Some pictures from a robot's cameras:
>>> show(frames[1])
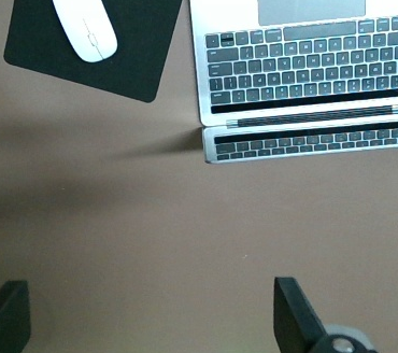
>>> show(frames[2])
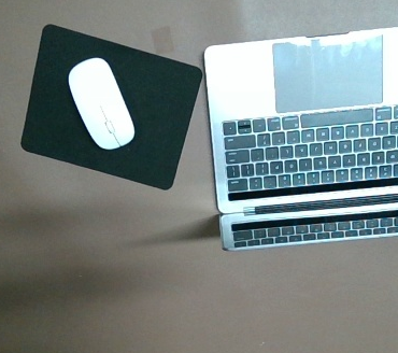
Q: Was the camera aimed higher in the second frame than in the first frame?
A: yes
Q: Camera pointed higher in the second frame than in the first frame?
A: yes
